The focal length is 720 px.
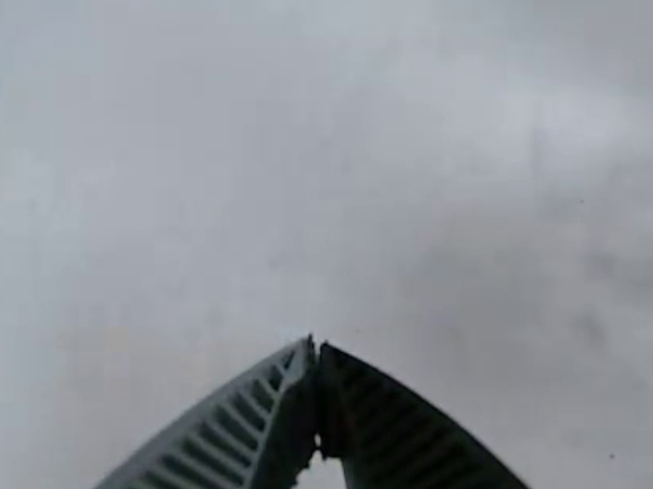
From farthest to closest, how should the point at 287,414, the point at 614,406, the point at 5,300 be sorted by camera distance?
the point at 5,300 > the point at 614,406 > the point at 287,414

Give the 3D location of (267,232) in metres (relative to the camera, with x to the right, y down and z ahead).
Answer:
(-0.017, -0.003, 0.207)

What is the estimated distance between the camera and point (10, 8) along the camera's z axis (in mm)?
272

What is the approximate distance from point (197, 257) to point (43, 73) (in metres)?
0.101

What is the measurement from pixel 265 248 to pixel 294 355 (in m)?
0.084

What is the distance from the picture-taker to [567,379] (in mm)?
172

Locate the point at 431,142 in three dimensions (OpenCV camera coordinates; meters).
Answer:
(0.031, -0.030, 0.211)

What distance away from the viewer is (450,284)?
0.620 ft

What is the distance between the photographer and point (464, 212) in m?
0.198

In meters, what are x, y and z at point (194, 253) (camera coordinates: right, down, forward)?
(-0.038, 0.002, 0.208)

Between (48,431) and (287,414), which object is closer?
(287,414)

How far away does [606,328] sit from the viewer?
6.92 inches

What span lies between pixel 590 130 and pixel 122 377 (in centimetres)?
14.7

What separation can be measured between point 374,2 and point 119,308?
130mm

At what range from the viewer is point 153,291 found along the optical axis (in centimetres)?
20.4

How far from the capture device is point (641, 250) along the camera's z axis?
0.184m

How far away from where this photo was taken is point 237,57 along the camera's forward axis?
240 millimetres

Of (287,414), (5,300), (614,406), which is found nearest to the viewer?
(287,414)

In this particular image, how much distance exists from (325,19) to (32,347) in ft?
0.453

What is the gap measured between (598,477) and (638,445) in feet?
0.038

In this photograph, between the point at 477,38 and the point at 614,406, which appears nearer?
the point at 614,406

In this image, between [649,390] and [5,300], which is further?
[5,300]

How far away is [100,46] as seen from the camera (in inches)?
10.00
